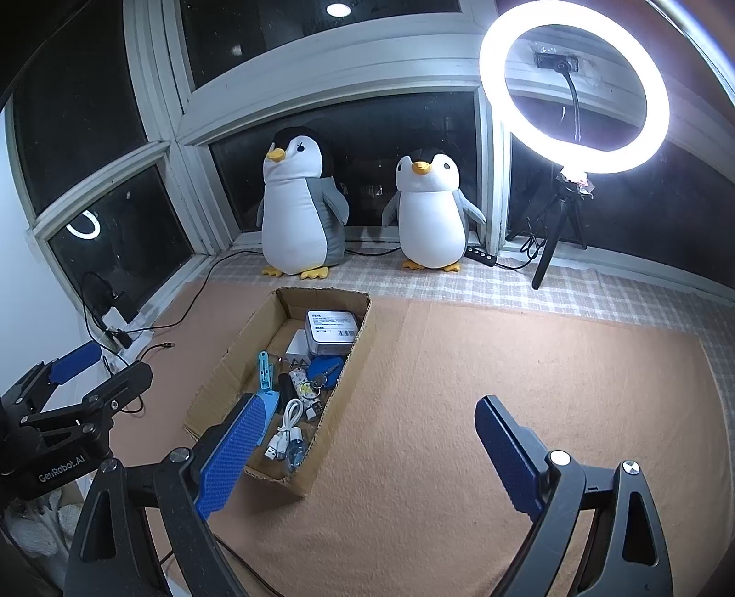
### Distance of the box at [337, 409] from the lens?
299 mm

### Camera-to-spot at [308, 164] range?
443 mm

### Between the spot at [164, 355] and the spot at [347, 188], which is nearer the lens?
The spot at [164, 355]

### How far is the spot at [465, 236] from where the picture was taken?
455 mm

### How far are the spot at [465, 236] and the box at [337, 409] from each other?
350 mm

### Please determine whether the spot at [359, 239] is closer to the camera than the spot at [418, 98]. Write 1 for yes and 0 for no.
0

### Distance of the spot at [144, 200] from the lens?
506 mm

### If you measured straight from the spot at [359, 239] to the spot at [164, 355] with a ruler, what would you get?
486 mm

